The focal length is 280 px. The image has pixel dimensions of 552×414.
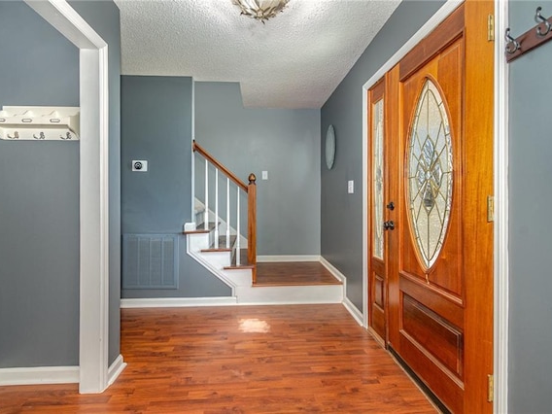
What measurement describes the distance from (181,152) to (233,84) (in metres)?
1.22

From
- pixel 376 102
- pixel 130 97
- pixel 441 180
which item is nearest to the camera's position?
pixel 441 180

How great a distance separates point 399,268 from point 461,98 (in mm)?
1090

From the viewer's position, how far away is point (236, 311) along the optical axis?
2.83 m

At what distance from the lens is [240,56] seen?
105 inches

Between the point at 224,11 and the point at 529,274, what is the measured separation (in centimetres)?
226

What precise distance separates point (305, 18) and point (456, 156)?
146 centimetres

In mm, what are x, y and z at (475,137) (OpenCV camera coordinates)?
(881, -308, 1285)

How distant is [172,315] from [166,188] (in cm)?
128

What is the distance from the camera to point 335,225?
3.47 meters

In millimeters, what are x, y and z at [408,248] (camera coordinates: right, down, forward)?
(851, 266, 1856)

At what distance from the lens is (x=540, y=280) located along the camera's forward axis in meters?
1.04

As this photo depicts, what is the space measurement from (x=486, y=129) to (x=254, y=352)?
1.94 m

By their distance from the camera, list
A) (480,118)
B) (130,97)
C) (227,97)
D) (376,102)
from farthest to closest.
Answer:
(227,97), (130,97), (376,102), (480,118)

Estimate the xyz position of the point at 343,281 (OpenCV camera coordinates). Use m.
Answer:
(0.73, 0.81, 3.10)

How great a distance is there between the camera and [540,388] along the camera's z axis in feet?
3.41

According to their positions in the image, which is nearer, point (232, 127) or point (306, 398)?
point (306, 398)

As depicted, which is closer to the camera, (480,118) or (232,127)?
(480,118)

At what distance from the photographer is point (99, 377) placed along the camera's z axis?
164 centimetres

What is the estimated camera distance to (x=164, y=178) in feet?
9.67

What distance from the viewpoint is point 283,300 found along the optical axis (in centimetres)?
305

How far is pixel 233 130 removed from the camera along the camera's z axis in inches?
164

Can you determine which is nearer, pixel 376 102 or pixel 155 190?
pixel 376 102
